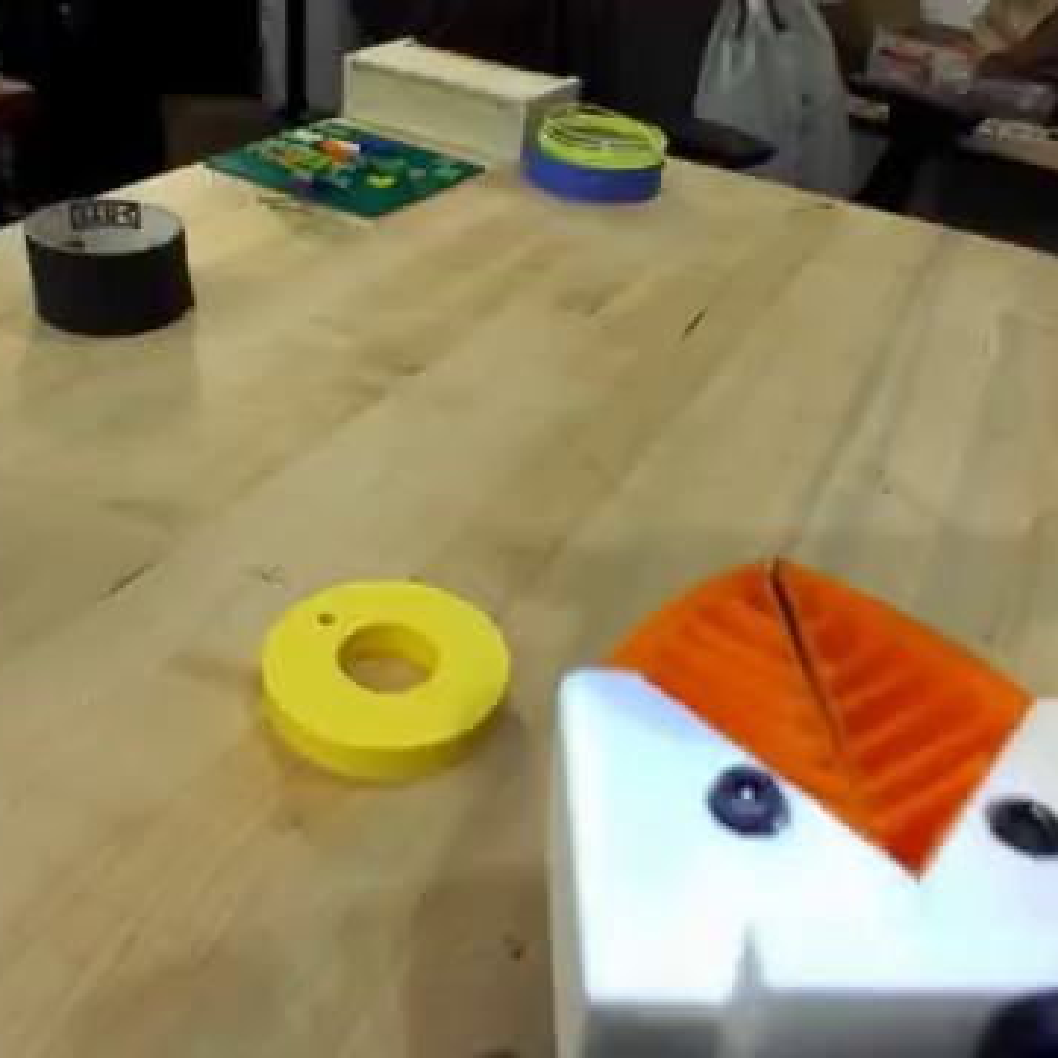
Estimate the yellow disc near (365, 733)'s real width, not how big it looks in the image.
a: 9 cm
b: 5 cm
a
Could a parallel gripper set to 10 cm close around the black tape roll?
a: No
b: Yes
b
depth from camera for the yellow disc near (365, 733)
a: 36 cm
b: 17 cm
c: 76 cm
a
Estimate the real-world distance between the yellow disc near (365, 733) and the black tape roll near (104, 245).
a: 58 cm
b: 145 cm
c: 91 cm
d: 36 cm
d
